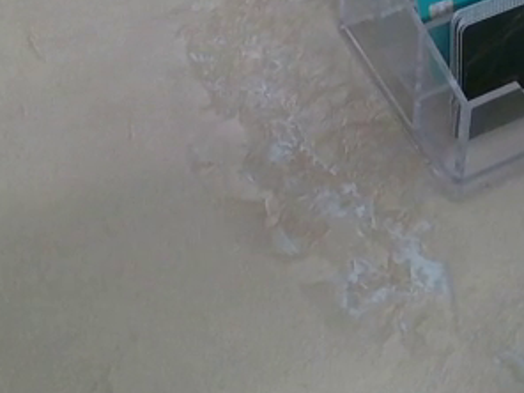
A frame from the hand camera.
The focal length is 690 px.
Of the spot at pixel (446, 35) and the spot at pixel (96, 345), the spot at pixel (446, 35) is higher.
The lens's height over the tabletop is 25.4 cm.
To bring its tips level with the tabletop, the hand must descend 15.6 cm.
